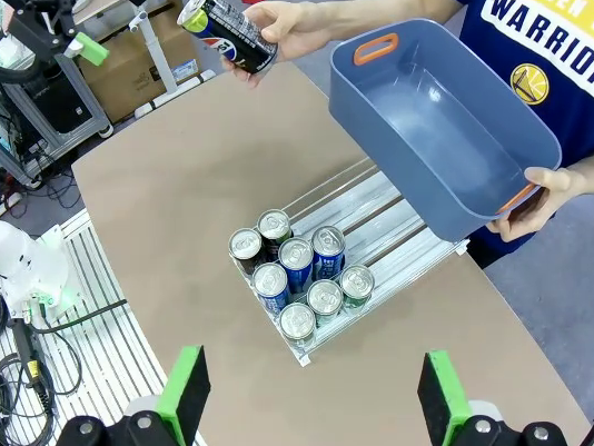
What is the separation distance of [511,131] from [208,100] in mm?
680

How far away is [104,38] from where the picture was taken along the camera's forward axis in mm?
1788

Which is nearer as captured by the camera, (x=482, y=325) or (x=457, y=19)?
(x=482, y=325)

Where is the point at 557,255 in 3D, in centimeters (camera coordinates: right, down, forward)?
(126.4, 14.0, 165.7)

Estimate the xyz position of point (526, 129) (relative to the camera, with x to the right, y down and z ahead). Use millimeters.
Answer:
(301, -128, 461)

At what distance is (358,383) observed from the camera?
25.21 inches

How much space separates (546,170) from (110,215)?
0.798m

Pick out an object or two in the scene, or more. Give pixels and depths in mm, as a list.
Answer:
- dispenser [407,261]: 722 mm
- bin [442,126]: 550 mm

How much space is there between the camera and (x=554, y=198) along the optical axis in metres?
0.429

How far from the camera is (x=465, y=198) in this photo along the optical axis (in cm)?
49.7

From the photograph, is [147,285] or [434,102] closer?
[434,102]

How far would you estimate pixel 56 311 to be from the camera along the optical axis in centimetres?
84.0

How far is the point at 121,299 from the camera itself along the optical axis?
2.762ft

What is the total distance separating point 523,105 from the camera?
44.6cm

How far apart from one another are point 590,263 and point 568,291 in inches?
8.88

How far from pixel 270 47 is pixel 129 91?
175.9 cm

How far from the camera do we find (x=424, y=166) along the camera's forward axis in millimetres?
412

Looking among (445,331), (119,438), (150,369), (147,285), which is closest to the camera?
(119,438)
